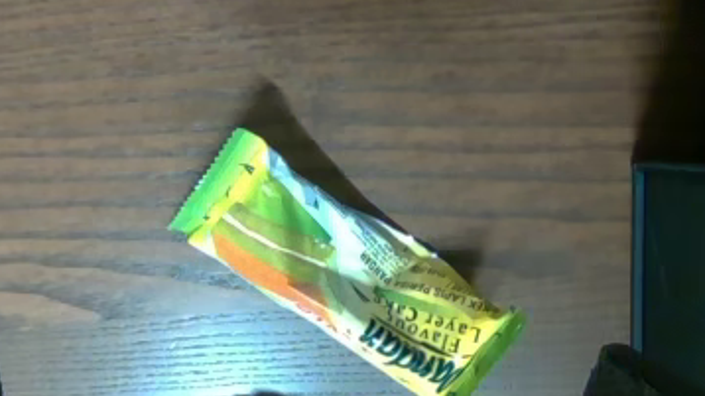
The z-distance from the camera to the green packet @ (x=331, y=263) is 222 mm.
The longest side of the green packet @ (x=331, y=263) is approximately 116 mm.
